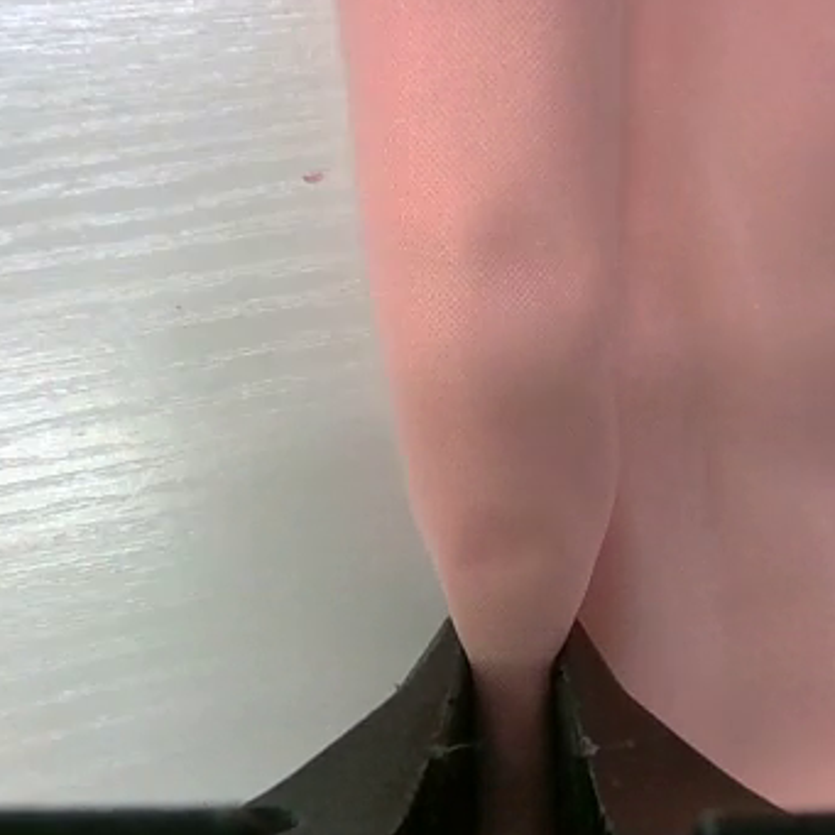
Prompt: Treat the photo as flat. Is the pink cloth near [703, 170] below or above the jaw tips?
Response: above

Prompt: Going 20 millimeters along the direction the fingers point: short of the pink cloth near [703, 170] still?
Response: yep

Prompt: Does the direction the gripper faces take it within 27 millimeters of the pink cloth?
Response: nope

